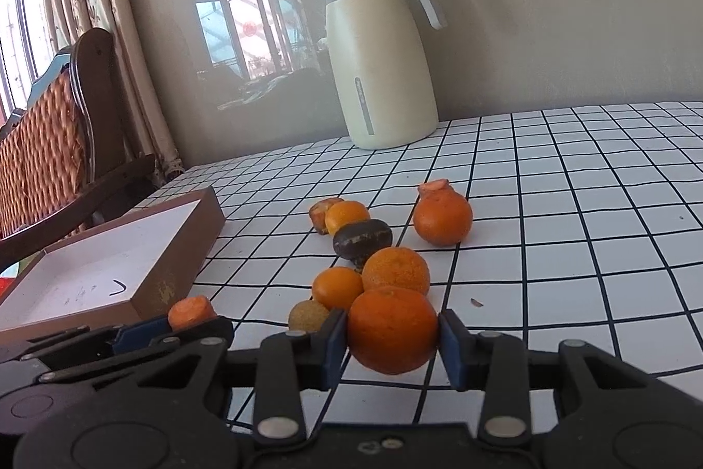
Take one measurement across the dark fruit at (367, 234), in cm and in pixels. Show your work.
Real span ~ 4.0 cm
Endpoints: (339, 256), (385, 222)
Span in pixels = sqrt((385 - 339)**2 + (256 - 222)**2) = 57 px
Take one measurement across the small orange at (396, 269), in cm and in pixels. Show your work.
Real span ~ 3.7 cm
Endpoints: (363, 266), (428, 272)
Span in pixels = sqrt((428 - 363)**2 + (272 - 266)**2) = 65 px
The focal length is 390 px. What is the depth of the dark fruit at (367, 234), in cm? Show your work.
Depth = focal length * real span / span in pixels = 390 * 4.0 / 57 = 27.4 cm
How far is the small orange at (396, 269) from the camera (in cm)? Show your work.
Depth = focal length * real span / span in pixels = 390 * 3.7 / 65 = 22.2 cm
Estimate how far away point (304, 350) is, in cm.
9.7
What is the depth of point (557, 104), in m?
0.545
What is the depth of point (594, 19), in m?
0.462
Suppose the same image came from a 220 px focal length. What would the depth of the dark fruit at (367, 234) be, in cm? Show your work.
Depth = focal length * real span / span in pixels = 220 * 4.0 / 57 = 15.4 cm
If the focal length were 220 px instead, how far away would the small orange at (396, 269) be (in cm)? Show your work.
Depth = focal length * real span / span in pixels = 220 * 3.7 / 65 = 12.5 cm
